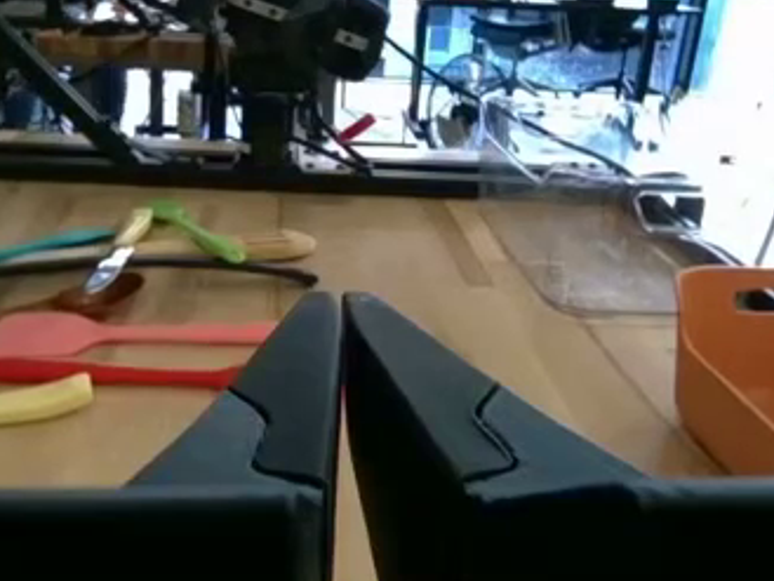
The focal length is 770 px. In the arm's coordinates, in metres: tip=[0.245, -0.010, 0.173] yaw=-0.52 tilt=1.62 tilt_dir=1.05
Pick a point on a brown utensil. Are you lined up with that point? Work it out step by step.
Brown utensil: pixel (83, 302)
Where the gripper would land if it went straight down: below the picture
Error right in the picture ≈ -0.139 m
Error up in the picture ≈ 0.363 m
Picture right, in the arm's axes = (cos(yaw), sin(yaw)) = (cos(-0.52), sin(-0.52)) = (0.868, -0.497)
Picture up, in the arm's axes = (-sin(yaw), cos(yaw)) = (0.497, 0.868)
Move = error right × picture right + error up × picture up = -0.139 × (0.868, -0.497) + 0.363 × (0.497, 0.868) = (0.060, 0.384) m
New position = tip + move = (0.245, -0.010) + (0.060, 0.384) = (0.305, 0.374) m
Length of the move = √(0.060² + 0.384²) = 0.389 m
Lined up (within 0.02 m)? 0.389 ≥ 0.02, so no
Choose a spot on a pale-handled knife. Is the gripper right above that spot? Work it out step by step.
Pale-handled knife: pixel (27, 405)
Where the gripper would land if it went straight down: below the picture
Error right in the picture ≈ -0.140 m
Error up in the picture ≈ 0.246 m
Picture right, in the arm's axes = (cos(yaw), sin(yaw)) = (cos(-0.52), sin(-0.52)) = (0.868, -0.497)
Picture up, in the arm's axes = (-sin(yaw), cos(yaw)) = (0.497, 0.868)
Move = error right × picture right + error up × picture up = -0.140 × (0.868, -0.497) + 0.246 × (0.497, 0.868) = (0.001, 0.283) m
New position = tip + move = (0.245, -0.010) + (0.001, 0.283) = (0.246, 0.273) m
Length of the move = √(0.001² + 0.283²) = 0.283 m
Lined up (within 0.02 m)? 0.283 ≥ 0.02, so no
